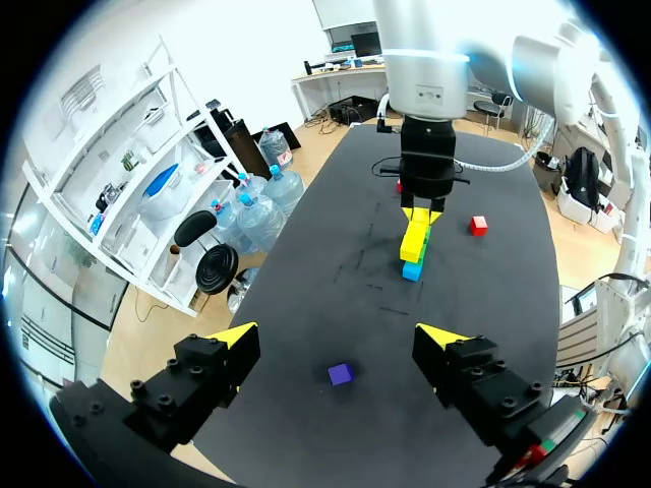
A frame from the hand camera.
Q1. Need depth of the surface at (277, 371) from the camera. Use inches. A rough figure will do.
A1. 13 inches.

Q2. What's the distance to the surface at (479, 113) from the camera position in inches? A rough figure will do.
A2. 76 inches.

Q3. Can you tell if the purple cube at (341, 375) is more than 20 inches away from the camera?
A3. No.

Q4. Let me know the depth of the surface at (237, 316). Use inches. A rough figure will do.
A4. 17 inches.

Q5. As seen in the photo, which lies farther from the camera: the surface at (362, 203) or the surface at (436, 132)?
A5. The surface at (362, 203).

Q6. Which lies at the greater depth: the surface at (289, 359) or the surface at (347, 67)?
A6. The surface at (347, 67).

